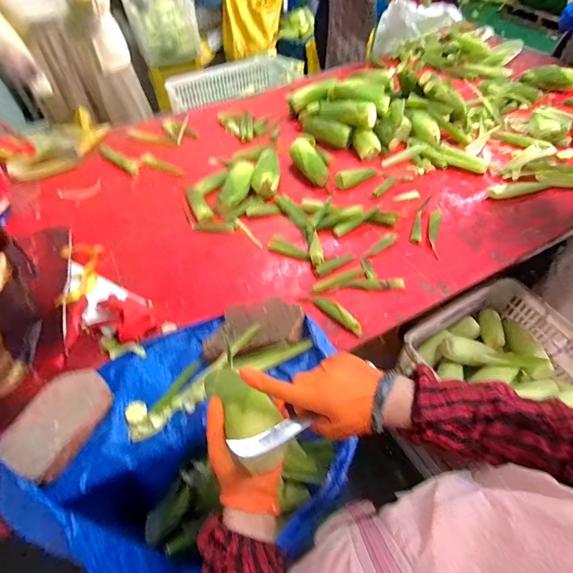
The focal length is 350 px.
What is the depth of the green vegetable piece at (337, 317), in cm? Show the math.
Edges: (313, 297), (362, 332)
True span ≈ 13.5 cm
Span in pixels = √((362 − 313)² + (332 − 297)²) = 60 px
Depth = focal length × true span ÷ span in pixels = 350 × 13.5 ÷ 60 = 78.8 cm
